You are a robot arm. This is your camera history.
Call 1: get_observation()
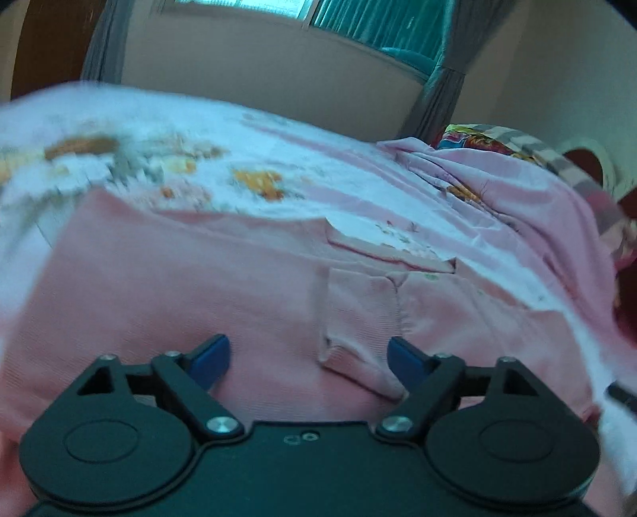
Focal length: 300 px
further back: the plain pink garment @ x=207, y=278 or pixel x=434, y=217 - pixel x=434, y=217
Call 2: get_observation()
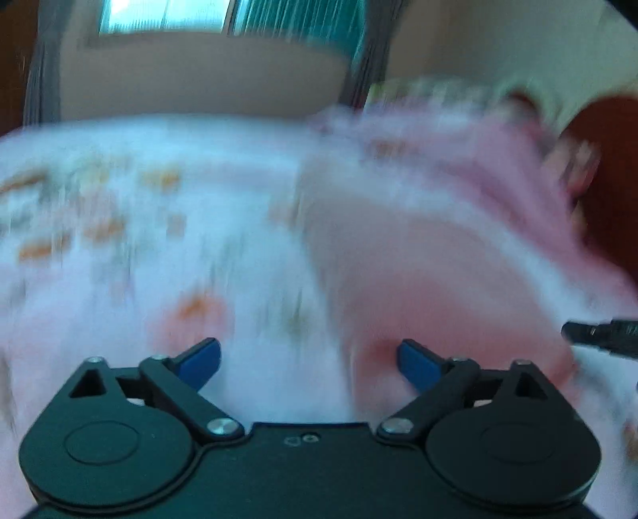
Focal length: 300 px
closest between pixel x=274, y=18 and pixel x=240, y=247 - pixel x=240, y=247
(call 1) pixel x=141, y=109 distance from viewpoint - 49cm
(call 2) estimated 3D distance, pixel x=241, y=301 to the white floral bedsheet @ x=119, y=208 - 18cm
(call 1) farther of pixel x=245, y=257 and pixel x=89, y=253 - pixel x=245, y=257
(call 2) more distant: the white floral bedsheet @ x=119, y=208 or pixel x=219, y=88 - pixel x=219, y=88
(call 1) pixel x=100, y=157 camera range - 27cm
